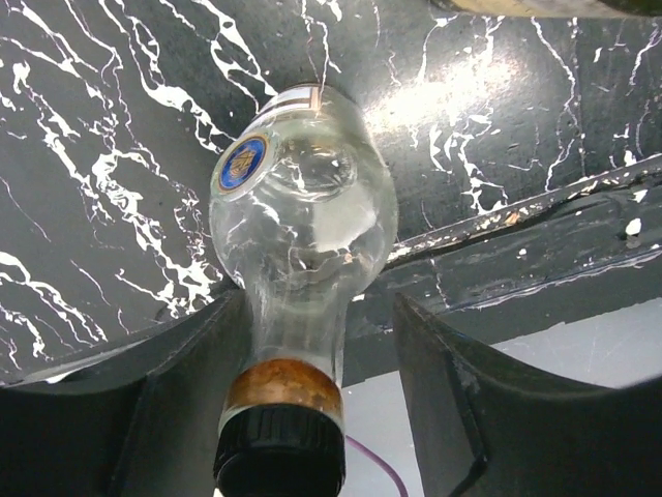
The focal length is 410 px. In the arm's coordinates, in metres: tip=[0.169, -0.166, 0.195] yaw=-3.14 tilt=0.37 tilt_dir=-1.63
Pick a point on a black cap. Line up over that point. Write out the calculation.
Black cap: at (279, 449)
Going straight down, the gripper lands at: (318, 301)
Gap right in the picture ≈ -0.010 m
Gap up in the picture ≈ 0.002 m
Picture right, in the arm's axes = (cos(yaw), sin(yaw)) = (cos(-3.14), sin(-3.14)) = (-1.000, -0.002)
Picture up, in the arm's axes = (-sin(yaw), cos(yaw)) = (0.002, -1.000)
Move = gap right * picture right + gap up * picture up = -0.010 * (-1.000, -0.002) + 0.002 * (0.002, -1.000) = (0.010, -0.002) m
Target = tip + move = (0.169, -0.166) + (0.010, -0.002) = (0.179, -0.168) m
Length of the move = sqrt(0.010^2 + (-0.002)^2) = 0.010 m
Lined up before moving (within 0.02 m)? 0.010 < 0.02, so yes
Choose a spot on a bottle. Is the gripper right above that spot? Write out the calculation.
Bottle: at (283, 180)
Going straight down, the gripper lands at: (318, 301)
Gap right in the picture ≈ -0.014 m
Gap up in the picture ≈ 0.033 m
Picture right, in the arm's axes = (cos(yaw), sin(yaw)) = (cos(-3.14), sin(-3.14)) = (-1.000, -0.002)
Picture up, in the arm's axes = (-sin(yaw), cos(yaw)) = (0.002, -1.000)
Move = gap right * picture right + gap up * picture up = -0.014 * (-1.000, -0.002) + 0.033 * (0.002, -1.000) = (0.014, -0.033) m
Target = tip + move = (0.169, -0.166) + (0.014, -0.033) = (0.183, -0.199) m
Length of the move = sqrt(0.014^2 + (-0.033)^2) = 0.036 m
Lined up (within 0.02 m)? 0.036 >= 0.02, so no
